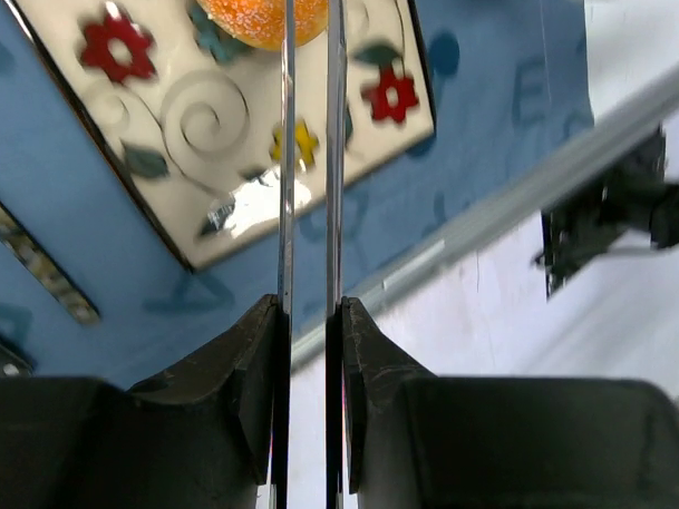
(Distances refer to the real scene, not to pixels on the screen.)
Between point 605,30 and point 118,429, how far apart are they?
1.689ft

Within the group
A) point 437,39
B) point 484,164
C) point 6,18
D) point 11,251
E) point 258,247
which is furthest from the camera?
point 484,164

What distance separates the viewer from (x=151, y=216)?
0.249m

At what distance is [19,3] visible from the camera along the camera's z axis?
0.191m

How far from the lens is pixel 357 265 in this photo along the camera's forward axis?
1.165 ft

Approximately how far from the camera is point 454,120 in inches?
14.11

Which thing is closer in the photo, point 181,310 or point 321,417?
point 181,310

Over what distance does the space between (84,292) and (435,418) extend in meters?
0.277

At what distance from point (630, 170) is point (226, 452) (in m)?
0.561

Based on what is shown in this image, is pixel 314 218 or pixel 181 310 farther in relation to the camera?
pixel 314 218

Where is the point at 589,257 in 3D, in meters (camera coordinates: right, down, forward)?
(0.296, 0.004, 0.524)

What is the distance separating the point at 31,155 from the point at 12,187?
0.020 metres

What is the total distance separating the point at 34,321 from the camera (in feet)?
0.821

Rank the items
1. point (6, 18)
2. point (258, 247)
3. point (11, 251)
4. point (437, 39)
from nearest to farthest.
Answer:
1. point (6, 18)
2. point (11, 251)
3. point (258, 247)
4. point (437, 39)

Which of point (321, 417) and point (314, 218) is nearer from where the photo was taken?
point (314, 218)

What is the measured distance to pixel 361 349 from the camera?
0.096m

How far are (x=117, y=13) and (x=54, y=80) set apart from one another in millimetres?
46

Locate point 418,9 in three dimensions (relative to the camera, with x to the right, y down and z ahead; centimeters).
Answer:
(5.6, -17.4, 31.1)

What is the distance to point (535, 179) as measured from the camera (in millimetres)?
433

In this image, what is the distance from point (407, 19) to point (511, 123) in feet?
0.502

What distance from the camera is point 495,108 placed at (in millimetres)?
377

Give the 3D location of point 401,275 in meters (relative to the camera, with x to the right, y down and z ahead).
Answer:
(0.054, 0.019, 0.386)

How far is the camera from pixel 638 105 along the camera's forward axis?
479 millimetres
